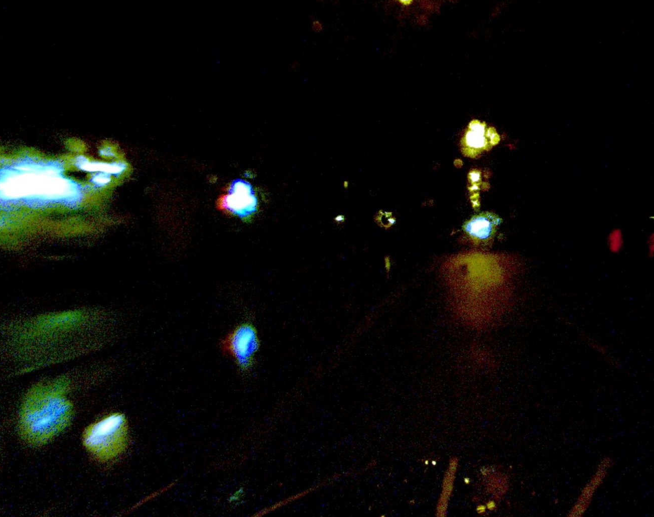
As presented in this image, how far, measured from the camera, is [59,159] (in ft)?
35.5

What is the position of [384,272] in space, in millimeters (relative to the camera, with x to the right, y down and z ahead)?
(2318, 524, 16923)

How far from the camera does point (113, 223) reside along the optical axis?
1425 cm

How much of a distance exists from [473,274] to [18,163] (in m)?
10.9

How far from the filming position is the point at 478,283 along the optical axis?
421 inches

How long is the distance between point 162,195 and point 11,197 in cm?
389

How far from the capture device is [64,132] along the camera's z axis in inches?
410

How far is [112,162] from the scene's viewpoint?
11.5m

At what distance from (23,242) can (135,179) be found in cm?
325

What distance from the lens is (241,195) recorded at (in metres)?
19.2

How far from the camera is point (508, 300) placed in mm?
8265

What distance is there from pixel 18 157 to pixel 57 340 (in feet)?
14.3

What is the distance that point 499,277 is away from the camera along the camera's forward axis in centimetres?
1192

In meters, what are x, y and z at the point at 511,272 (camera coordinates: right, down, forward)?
(5.54, 0.46, 12.75)

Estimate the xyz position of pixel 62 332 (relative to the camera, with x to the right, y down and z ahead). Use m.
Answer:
(-3.94, 1.14, 8.91)

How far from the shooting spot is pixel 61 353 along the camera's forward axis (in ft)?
25.0

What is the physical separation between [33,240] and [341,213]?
90.8 feet
